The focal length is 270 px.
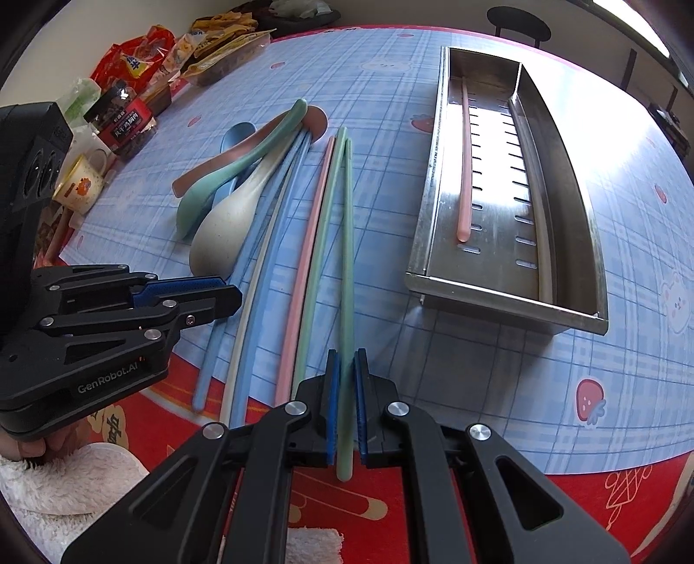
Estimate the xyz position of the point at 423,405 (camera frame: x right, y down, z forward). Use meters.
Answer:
(0.038, 0.057, 0.117)

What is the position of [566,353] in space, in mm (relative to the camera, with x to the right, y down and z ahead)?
(122, 36, 106)

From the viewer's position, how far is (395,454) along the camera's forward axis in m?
0.066

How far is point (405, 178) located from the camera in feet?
0.546

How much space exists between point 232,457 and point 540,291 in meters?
0.161

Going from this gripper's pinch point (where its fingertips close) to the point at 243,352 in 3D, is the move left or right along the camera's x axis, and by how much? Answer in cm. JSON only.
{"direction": "left", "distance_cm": 5.9}

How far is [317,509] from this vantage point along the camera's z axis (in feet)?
0.343

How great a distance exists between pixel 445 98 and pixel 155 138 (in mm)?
439

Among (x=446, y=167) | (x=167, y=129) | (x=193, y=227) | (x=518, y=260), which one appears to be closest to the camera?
(x=518, y=260)

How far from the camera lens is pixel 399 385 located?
0.123 m

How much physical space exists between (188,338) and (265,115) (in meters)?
0.237

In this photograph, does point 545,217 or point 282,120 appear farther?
point 282,120

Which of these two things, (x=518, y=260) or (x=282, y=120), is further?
(x=282, y=120)

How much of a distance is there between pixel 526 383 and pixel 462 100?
0.801 ft

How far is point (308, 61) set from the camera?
288 millimetres

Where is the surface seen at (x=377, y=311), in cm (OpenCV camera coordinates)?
(1.7, 1.2, 13.9)

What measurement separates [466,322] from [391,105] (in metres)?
0.204

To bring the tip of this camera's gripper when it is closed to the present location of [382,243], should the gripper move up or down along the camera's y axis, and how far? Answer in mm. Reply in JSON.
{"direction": "up", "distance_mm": 63}

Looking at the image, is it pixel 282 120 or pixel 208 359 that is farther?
pixel 282 120

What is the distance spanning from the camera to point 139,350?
69 millimetres

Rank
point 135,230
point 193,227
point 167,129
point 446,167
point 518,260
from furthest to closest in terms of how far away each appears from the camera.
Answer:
point 167,129 → point 135,230 → point 193,227 → point 446,167 → point 518,260

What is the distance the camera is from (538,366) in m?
0.109

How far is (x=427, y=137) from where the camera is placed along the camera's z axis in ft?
0.585

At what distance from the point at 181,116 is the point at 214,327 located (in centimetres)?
39.9

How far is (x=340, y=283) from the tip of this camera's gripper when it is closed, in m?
0.044

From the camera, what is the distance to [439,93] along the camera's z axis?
0.140 m

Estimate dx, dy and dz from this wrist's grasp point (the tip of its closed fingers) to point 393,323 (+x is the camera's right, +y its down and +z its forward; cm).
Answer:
(2.4, -1.9, 0.5)
